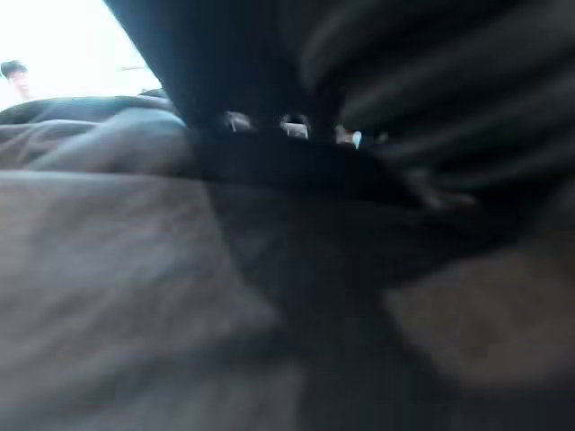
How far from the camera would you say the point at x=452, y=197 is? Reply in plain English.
The point at x=452, y=197 has a depth from the camera of 81 millimetres.
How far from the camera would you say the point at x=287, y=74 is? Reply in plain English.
The point at x=287, y=74 has a depth from the camera of 72 millimetres.
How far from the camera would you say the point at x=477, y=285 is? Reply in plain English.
The point at x=477, y=285 has a depth from the camera of 73 millimetres.
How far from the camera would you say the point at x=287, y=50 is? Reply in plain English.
The point at x=287, y=50 has a depth from the camera of 64 millimetres.
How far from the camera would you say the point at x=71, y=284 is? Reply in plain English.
The point at x=71, y=284 has a depth from the camera of 75 millimetres.
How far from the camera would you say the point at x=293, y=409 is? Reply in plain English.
The point at x=293, y=409 has a depth from the camera of 56 millimetres.
